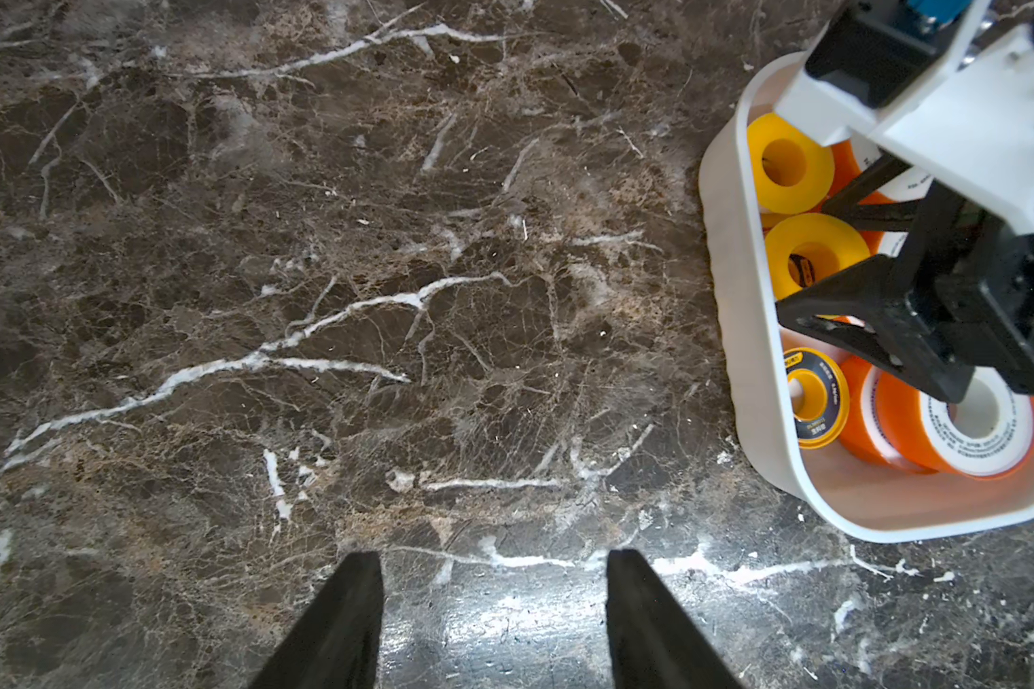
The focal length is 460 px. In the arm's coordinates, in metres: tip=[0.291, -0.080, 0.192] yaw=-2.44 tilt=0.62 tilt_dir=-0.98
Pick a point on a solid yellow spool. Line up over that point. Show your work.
Solid yellow spool: pixel (792, 162)
Where the gripper would land: (467, 450)
Error right in the image: about 0.196 m
Error up in the image: about 0.160 m
Image right, in the arm's axes = (cos(yaw), sin(yaw)) = (cos(-2.44), sin(-2.44)) = (-0.764, -0.645)
Image up, in the arm's axes = (-sin(yaw), cos(yaw)) = (0.645, -0.764)
Move = error right * image right + error up * image up = 0.196 * (-0.764, -0.645) + 0.160 * (0.645, -0.764) = (-0.047, -0.249) m
Goal = tip + move = (0.291, -0.080) + (-0.047, -0.249) = (0.244, -0.329) m
Distance to move = sqrt((-0.047)^2 + (-0.249)^2) = 0.253 m
Already lined up (within 0.02 m)? 0.253 >= 0.02, so no
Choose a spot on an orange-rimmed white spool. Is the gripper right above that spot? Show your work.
Orange-rimmed white spool: pixel (865, 439)
Where the gripper would land: (467, 450)
Error right in the image: about 0.236 m
Error up in the image: about 0.005 m
Image right, in the arm's axes = (cos(yaw), sin(yaw)) = (cos(-2.44), sin(-2.44)) = (-0.764, -0.645)
Image up, in the arm's axes = (-sin(yaw), cos(yaw)) = (0.645, -0.764)
Move = error right * image right + error up * image up = 0.236 * (-0.764, -0.645) + 0.005 * (0.645, -0.764) = (-0.177, -0.156) m
Goal = tip + move = (0.291, -0.080) + (-0.177, -0.156) = (0.114, -0.236) m
Distance to move = sqrt((-0.177)^2 + (-0.156)^2) = 0.236 m
Lined up (within 0.02 m)? 0.236 >= 0.02, so no
